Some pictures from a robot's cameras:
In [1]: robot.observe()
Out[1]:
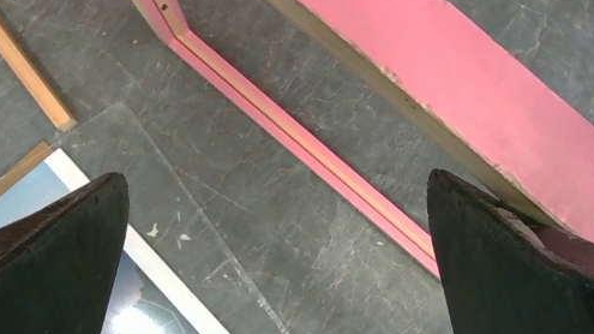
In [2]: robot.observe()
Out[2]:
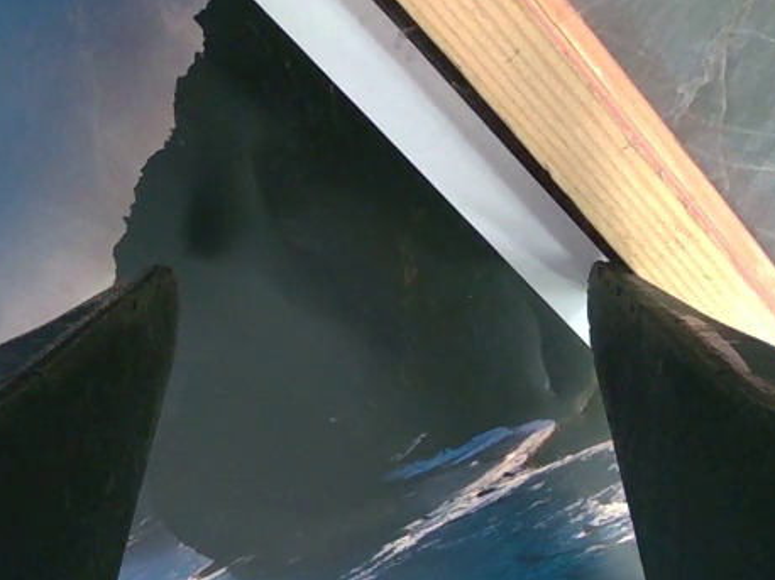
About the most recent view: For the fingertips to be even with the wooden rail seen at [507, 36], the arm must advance 0.7 inches.
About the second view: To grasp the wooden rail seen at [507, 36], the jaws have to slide right.
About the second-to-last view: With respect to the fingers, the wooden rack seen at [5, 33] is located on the left.
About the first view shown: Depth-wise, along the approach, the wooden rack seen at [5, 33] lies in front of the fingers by 8.8 inches.
